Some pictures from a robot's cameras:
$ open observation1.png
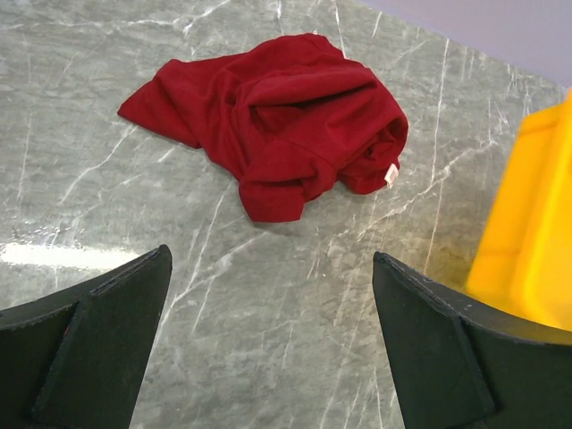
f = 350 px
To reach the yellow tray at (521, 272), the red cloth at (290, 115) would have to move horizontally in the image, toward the right.
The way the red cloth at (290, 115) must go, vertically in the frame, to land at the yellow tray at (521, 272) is down.
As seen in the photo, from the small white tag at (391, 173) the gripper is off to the left.
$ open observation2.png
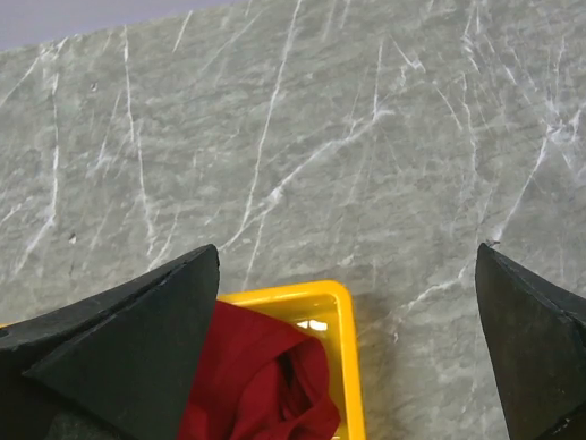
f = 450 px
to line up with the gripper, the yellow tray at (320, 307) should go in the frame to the right.
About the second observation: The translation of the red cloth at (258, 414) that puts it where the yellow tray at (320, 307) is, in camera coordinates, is 4 cm right, 7 cm up and 5 cm forward.
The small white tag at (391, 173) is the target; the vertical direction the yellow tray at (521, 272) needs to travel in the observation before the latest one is up.
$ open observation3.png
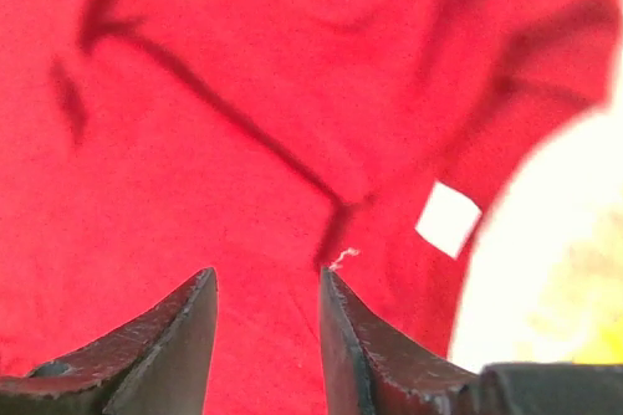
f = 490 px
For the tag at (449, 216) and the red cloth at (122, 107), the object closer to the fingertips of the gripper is the tag.
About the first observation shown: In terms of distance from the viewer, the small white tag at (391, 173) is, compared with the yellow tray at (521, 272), farther.
